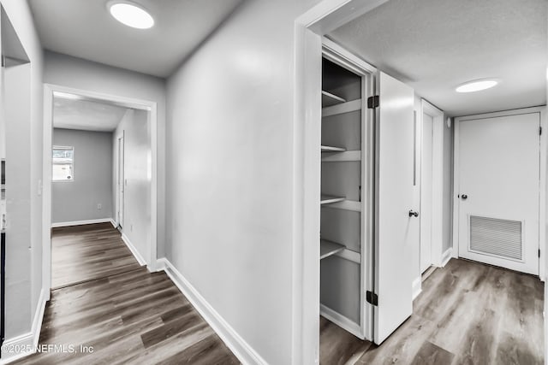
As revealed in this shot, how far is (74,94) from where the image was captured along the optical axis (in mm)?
2393

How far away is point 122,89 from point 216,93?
1469 millimetres

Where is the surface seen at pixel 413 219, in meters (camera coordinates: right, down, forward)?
(1.29, 0.34, 2.20)

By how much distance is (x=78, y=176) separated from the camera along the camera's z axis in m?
5.90

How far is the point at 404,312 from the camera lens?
81.5 inches

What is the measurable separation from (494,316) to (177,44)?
3807 millimetres

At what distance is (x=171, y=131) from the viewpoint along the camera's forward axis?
2793mm

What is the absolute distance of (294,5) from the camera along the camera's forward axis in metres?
1.24

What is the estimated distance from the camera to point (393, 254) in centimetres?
192

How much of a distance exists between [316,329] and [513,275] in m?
3.36

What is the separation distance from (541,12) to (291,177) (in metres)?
1.56

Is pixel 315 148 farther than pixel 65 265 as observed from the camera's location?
No

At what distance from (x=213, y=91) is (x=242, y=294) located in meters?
1.58

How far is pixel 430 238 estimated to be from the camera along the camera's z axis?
10.4ft

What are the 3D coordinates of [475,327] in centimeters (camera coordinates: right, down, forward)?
(171, 124, 203)

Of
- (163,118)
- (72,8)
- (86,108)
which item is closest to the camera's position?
(72,8)

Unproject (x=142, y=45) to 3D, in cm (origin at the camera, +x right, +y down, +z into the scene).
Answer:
(-119, -124, 217)

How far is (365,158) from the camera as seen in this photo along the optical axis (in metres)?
1.83

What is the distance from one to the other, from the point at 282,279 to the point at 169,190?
2.08 m

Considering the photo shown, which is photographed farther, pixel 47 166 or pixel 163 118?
pixel 163 118

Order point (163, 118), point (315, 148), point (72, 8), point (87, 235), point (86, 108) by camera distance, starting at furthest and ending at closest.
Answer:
point (87, 235), point (86, 108), point (163, 118), point (72, 8), point (315, 148)

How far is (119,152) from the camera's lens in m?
5.13

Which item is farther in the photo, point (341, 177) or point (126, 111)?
point (126, 111)
